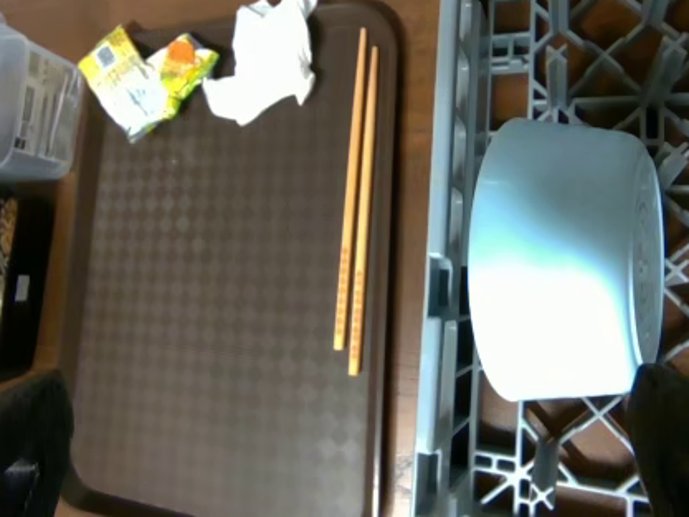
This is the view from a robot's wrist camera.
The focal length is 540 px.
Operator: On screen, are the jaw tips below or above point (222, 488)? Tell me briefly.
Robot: In the image, the jaw tips are above point (222, 488).
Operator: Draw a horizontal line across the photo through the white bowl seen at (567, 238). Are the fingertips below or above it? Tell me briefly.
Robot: The fingertips appear below the white bowl seen at (567, 238) in the photo.
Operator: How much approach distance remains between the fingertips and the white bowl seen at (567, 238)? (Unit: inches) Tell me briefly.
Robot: Approx. 3.3 inches.
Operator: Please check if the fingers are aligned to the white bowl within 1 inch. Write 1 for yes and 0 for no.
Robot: 0
